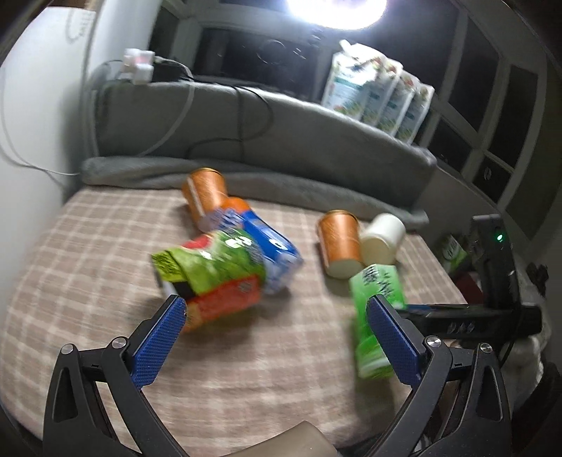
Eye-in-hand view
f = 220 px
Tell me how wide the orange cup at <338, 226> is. 5.6 centimetres
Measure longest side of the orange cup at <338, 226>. 10.3 centimetres
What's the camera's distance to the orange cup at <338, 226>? 30.3 centimetres
